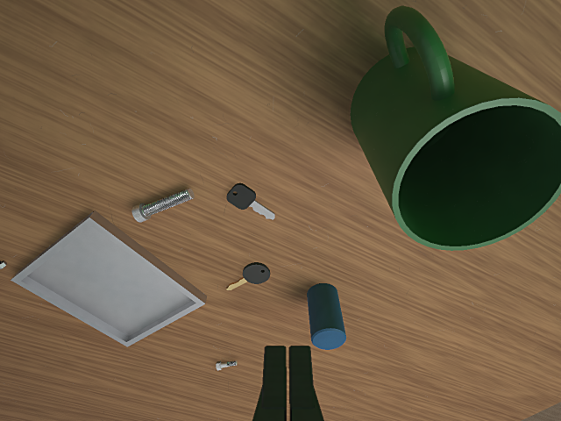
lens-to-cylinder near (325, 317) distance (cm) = 32.8
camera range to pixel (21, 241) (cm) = 32.7
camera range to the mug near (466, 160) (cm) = 23.2
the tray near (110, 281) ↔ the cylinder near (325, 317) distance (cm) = 22.5
